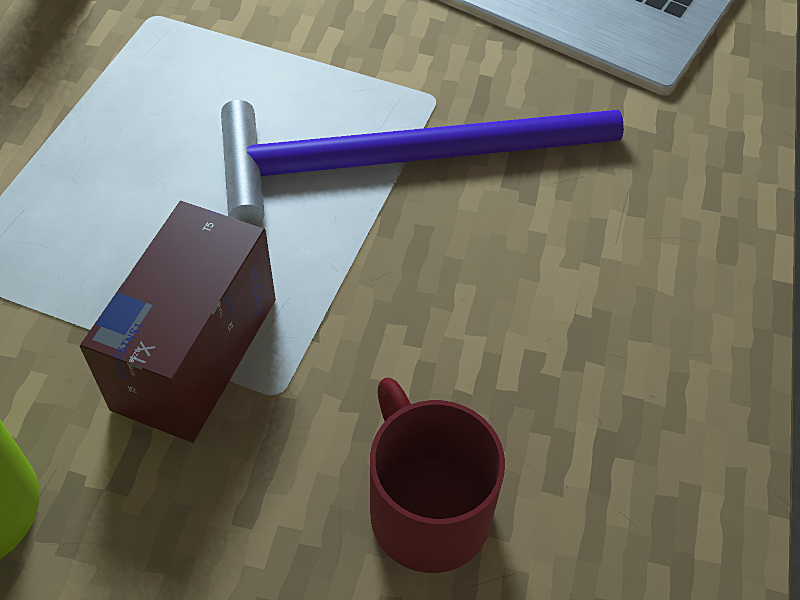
1. The mug at (x=432, y=481) closer than 150 cm to the lens? Write 1 for yes and 0 for no.
1
2. What depth would a depth sensor at the camera report for the box at (x=182, y=320), in cm? A rough figure will do. Number only.
59
3. Is the point at (x=381, y=439) located more distant from the camera compared to the hammer at (x=387, y=147)? Write 1 for yes and 0 for no.
0
4. nearer the camera? the point at (x=463, y=541) or the point at (x=373, y=43)
point at (x=463, y=541)
5. The mug at (x=432, y=481) is how far from the point at (x=373, y=43), in cm? A rough figure will do. Number only.
42
6. Which is farther out, the point at (x=559, y=136) or the point at (x=175, y=503)?
point at (x=559, y=136)
